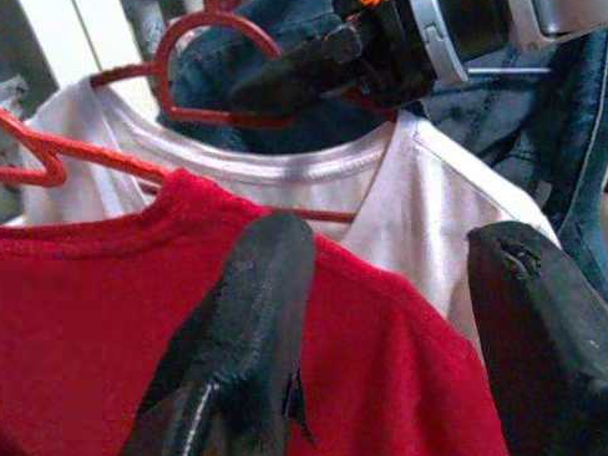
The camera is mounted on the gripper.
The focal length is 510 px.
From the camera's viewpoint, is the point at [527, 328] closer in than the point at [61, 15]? Yes
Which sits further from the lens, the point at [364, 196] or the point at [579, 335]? The point at [364, 196]
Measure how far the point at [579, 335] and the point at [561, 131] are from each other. 0.370m
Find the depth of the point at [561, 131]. 0.379m
